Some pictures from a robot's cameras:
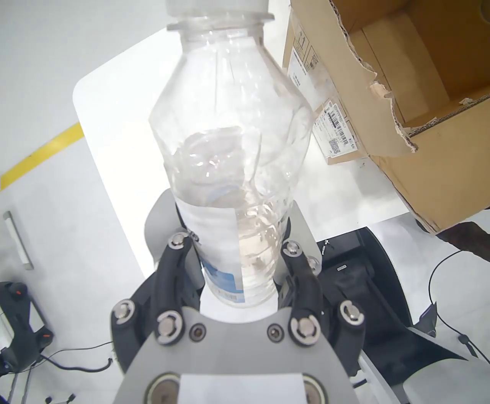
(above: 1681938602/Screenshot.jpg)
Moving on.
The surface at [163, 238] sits 10.2 cm from the camera.
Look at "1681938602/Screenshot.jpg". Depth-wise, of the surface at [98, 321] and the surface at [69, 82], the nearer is the surface at [69, 82].
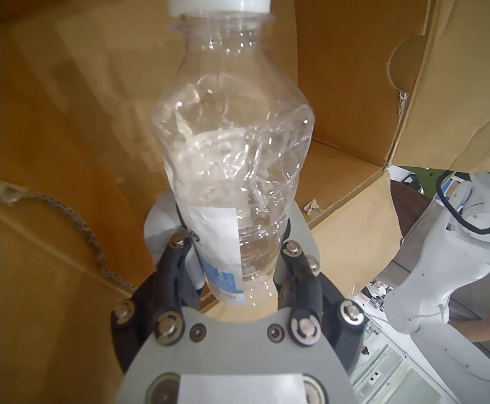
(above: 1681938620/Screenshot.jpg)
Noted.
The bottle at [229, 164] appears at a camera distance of 6.9 cm.
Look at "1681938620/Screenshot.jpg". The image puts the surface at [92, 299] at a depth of 8.4 cm.
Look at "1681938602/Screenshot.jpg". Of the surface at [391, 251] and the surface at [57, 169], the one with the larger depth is the surface at [57, 169].
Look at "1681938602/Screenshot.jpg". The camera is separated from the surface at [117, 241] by 117.7 cm.
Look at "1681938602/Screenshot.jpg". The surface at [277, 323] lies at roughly 6.1 cm from the camera.
